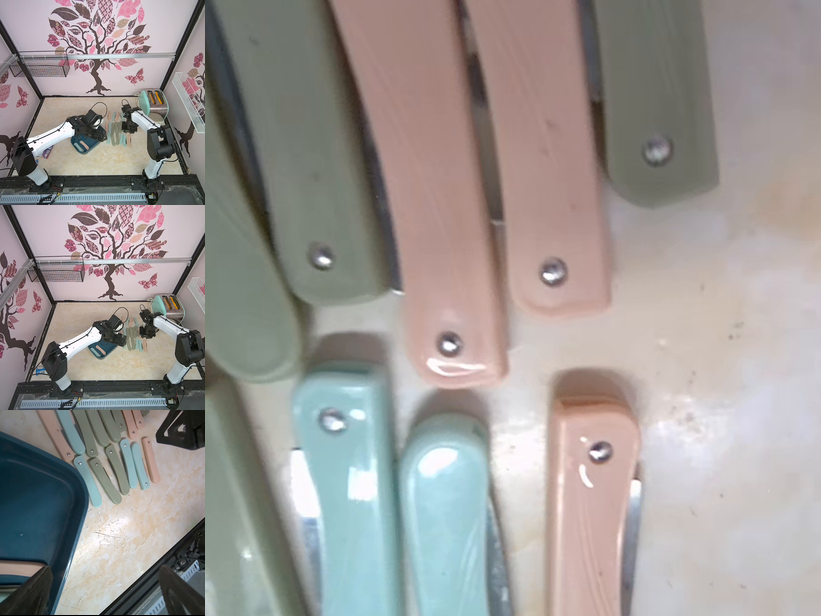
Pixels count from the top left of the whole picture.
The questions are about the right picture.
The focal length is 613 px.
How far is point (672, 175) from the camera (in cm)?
12.4
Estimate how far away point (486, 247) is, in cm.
12.8
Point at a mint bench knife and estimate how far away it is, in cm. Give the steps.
Location: (452, 571)
Endpoints: (412, 584), (506, 569)
Span in the image = √((506 - 412)² + (584 - 569)²) = 95 px
Real span ≈ 2.5 cm
Depth = focal length × real span / span in the image = 613 × 2.5 / 95 = 16.1 cm
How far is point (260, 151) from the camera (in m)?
0.12
